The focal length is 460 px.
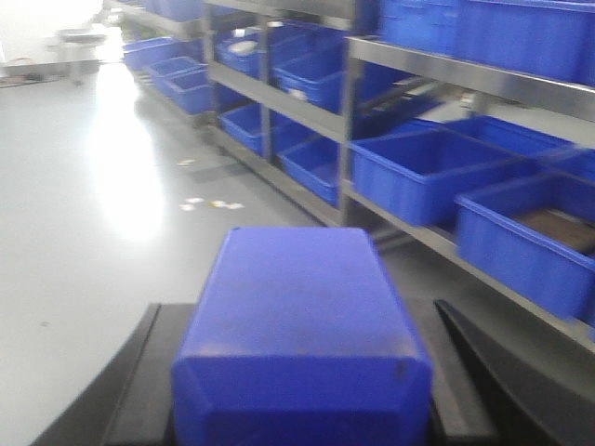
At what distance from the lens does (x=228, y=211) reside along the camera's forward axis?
2.328 meters

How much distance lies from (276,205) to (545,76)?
1.571 metres

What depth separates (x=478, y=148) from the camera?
1548 millimetres

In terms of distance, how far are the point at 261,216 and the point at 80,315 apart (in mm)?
935

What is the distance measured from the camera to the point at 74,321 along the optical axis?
1.636 meters

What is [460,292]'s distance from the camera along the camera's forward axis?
1740mm

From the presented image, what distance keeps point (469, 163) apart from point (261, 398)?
169.1cm

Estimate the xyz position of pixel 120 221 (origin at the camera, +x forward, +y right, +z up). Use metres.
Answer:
(2.242, -0.855, -0.063)

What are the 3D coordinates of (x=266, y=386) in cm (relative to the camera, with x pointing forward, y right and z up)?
(7.6, -0.5, -2.9)

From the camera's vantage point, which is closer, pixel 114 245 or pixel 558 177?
pixel 558 177

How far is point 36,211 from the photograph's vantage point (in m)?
2.343

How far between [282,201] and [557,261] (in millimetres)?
1530

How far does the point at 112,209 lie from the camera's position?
2368 millimetres

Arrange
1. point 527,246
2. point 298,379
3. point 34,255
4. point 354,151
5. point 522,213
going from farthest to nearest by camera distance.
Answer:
1. point 34,255
2. point 354,151
3. point 522,213
4. point 527,246
5. point 298,379

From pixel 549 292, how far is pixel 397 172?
50.8cm

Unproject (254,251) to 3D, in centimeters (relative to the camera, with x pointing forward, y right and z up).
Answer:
(11.2, -1.0, -1.0)

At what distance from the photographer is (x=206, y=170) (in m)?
2.765

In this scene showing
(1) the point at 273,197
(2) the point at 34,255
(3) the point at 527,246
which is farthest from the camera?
(1) the point at 273,197

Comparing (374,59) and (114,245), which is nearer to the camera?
(374,59)

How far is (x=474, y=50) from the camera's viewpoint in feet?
3.599

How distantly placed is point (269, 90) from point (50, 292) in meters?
1.226

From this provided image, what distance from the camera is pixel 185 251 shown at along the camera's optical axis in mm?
2026

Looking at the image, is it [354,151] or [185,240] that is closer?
[354,151]
